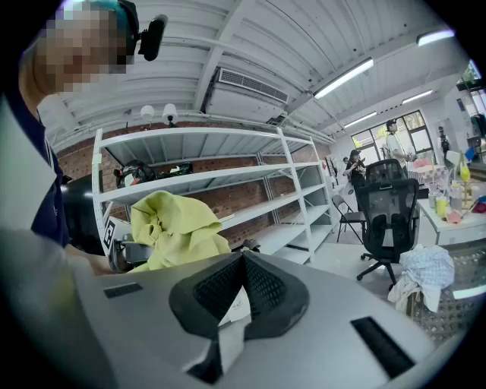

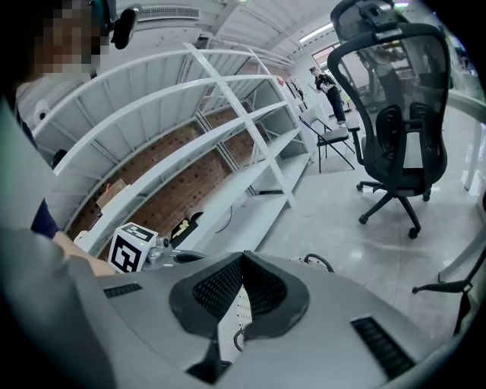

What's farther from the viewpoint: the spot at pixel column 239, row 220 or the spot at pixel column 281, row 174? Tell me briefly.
Farther: the spot at pixel column 239, row 220
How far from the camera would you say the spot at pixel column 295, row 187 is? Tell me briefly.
Around 1.45m.
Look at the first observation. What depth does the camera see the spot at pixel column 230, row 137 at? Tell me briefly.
Depth: 1.18m.
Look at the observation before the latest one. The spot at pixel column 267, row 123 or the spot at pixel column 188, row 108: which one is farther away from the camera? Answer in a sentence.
It's the spot at pixel column 267, row 123.
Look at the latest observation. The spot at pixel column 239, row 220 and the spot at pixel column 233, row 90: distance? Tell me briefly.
Just about 1.55m.
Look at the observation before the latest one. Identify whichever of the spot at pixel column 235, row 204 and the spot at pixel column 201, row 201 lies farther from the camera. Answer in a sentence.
The spot at pixel column 235, row 204 is more distant.
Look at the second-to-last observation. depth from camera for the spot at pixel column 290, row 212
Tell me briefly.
Approximately 2.24m.
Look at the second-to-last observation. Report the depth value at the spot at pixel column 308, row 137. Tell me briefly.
Depth: 3.00m.
